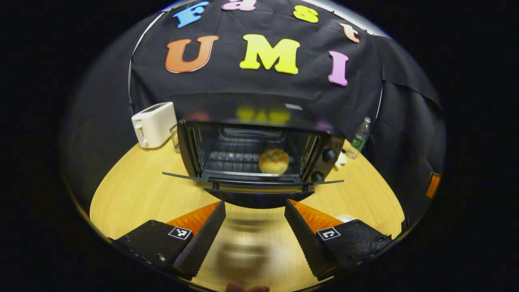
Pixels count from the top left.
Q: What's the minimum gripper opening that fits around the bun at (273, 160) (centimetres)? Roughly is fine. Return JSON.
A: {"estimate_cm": 6}
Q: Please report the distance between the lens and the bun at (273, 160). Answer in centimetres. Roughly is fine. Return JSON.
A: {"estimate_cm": 26}
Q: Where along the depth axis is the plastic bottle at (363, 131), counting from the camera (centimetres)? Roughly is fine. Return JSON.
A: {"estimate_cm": 39}
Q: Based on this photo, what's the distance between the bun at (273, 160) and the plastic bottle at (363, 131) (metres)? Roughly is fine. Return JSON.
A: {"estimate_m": 0.42}
